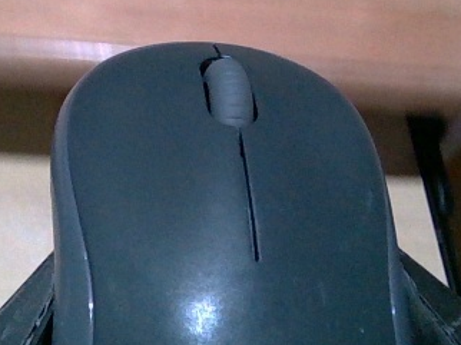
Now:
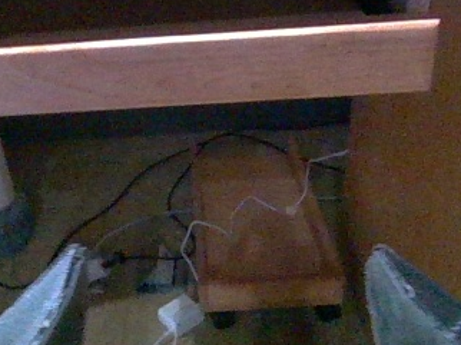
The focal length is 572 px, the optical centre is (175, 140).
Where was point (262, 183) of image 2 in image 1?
hidden
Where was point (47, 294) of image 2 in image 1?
on the gripper
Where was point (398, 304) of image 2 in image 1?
on the gripper
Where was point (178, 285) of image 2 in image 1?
hidden
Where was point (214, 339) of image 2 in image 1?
hidden
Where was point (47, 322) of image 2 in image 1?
on the gripper
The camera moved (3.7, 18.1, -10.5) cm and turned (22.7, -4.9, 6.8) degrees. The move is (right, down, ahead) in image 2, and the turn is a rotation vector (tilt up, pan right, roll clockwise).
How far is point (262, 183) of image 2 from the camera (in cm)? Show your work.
Same point in image 1: hidden, so can't triangulate
Depth by eye ≈ 120.1 cm
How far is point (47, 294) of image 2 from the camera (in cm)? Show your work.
Same point in image 1: it moves with the camera, so can't triangulate
Depth by eye ≈ 8.4 cm
